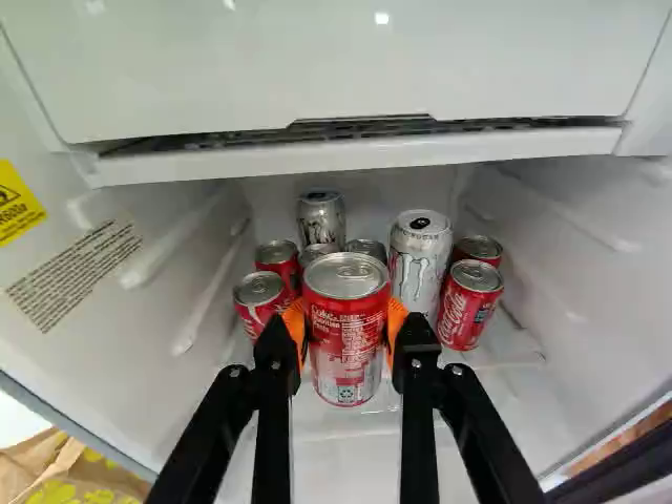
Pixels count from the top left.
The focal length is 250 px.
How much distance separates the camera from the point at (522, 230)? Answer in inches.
About 12.4 in from the camera.
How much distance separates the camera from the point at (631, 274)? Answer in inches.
7.8 in or so.
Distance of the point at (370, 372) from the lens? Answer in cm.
Around 17.7 cm.
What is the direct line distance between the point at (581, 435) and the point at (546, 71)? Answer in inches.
I get 13.2 in.
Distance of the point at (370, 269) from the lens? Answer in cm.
Roughly 16.1 cm.
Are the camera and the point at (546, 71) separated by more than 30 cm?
no
